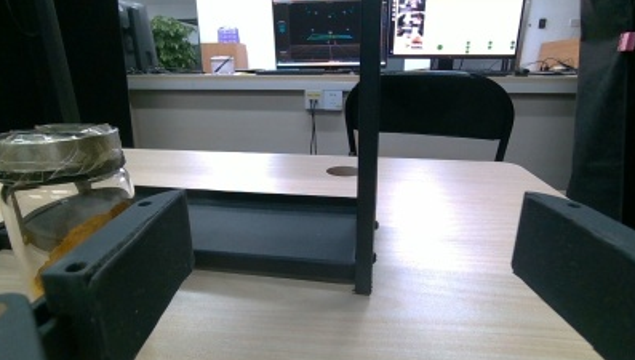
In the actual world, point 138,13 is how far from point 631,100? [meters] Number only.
2.334
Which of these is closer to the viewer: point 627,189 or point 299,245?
point 299,245
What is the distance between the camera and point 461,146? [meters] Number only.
1.504
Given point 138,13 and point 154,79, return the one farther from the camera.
point 138,13
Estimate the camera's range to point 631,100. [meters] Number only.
1.091
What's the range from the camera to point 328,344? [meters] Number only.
0.204
